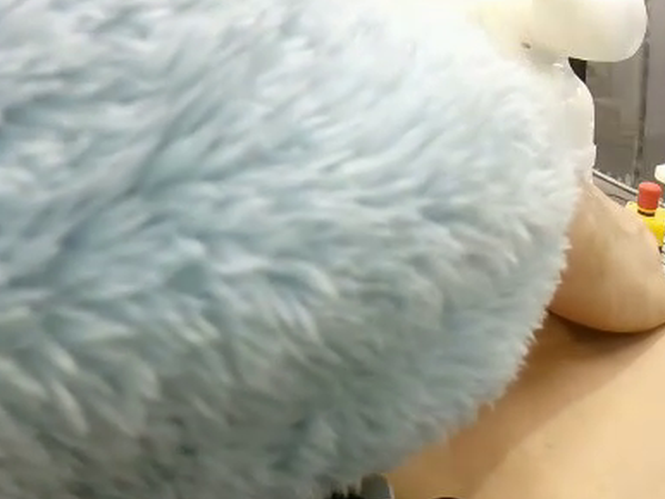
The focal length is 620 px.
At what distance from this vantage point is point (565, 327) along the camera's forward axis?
23.4 cm

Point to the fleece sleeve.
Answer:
(102, 186)

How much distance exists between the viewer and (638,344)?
0.219 m

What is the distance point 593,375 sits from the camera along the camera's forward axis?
20.2cm

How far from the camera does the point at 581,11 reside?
1.953 feet

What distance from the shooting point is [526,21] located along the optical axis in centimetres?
67.4

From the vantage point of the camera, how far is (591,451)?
0.552 ft

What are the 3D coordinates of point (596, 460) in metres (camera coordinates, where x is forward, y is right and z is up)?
(0.165, 0.079, -0.061)

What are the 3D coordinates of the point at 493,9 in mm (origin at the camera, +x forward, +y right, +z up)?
(739, 211, 304)

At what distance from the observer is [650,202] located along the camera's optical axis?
0.867 meters

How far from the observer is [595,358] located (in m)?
0.212

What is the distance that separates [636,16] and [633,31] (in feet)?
0.059
